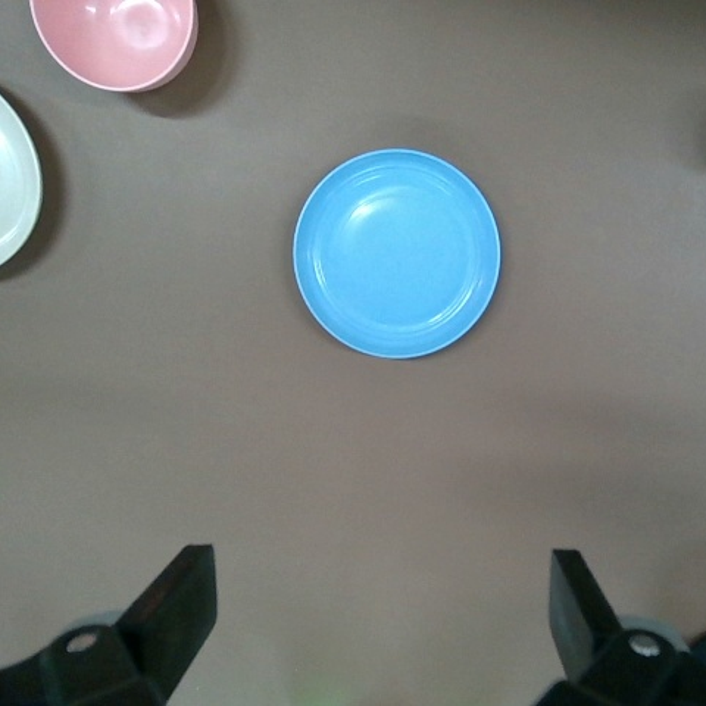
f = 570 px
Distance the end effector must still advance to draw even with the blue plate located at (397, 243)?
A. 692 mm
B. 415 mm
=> B
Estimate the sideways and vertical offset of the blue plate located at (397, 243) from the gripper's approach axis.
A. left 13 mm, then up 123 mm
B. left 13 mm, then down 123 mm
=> A
